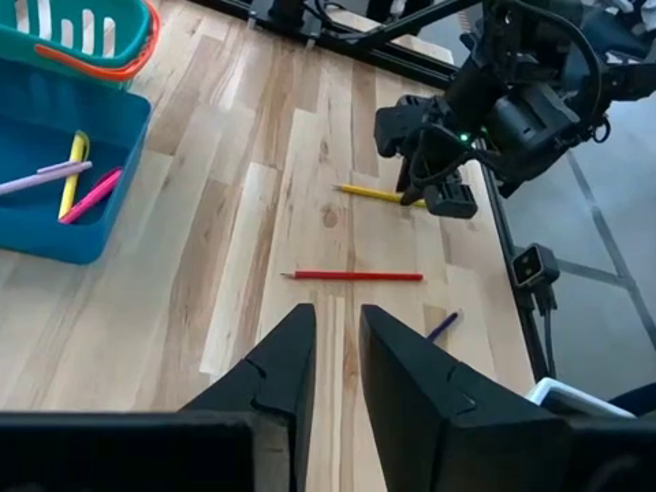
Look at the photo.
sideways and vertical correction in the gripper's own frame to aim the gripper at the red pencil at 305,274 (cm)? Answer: 0.9 cm left, 13.3 cm down.
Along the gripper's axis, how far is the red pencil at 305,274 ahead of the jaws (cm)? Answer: 34.4 cm.
